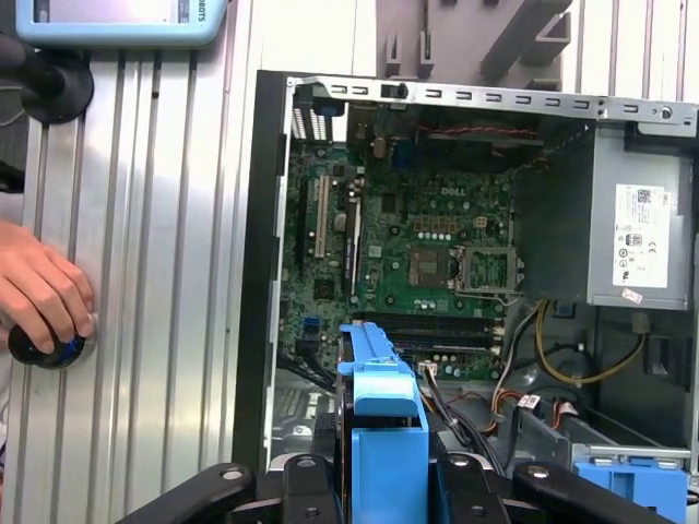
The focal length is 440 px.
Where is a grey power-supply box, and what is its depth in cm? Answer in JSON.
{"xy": [646, 235], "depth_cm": 32.8}
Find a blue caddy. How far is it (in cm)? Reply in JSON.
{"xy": [634, 483], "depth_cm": 31.2}
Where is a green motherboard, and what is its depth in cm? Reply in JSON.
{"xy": [427, 257], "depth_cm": 46.4}
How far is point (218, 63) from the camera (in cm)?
48.7
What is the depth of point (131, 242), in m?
0.481
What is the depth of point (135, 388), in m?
0.479
